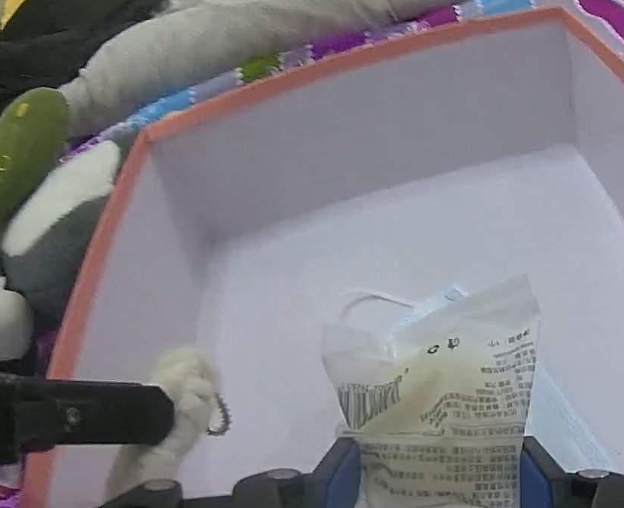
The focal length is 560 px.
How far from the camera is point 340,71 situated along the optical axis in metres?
0.36

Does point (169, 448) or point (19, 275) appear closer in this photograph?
point (169, 448)

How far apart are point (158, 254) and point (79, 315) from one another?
0.10 m

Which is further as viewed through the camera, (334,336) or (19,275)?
(19,275)

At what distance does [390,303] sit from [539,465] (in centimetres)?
24.3

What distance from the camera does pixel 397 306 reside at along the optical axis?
34.2 cm

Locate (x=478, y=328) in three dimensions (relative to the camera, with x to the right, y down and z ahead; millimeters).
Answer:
(44, 20, 143)

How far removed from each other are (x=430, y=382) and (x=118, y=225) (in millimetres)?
245

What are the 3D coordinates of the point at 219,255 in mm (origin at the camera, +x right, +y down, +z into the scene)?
(-74, 0, 441)

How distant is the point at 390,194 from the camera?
16.43 inches

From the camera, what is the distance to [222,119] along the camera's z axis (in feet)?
1.26

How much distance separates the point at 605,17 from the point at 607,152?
11.53 inches

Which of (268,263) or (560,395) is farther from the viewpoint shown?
(268,263)

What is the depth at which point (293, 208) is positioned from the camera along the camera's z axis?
435mm

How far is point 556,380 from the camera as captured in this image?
0.27m

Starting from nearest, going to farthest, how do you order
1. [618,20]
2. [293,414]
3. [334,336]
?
[334,336], [293,414], [618,20]

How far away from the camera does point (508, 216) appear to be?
0.36 meters

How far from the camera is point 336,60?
0.36 m

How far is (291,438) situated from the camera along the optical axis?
11.96 inches

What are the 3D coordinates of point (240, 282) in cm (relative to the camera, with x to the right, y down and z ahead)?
(-5.3, 2.0, 41.1)

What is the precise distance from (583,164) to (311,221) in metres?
0.21

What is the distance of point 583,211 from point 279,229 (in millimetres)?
225

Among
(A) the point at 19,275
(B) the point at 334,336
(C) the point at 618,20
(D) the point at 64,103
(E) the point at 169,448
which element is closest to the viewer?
(B) the point at 334,336
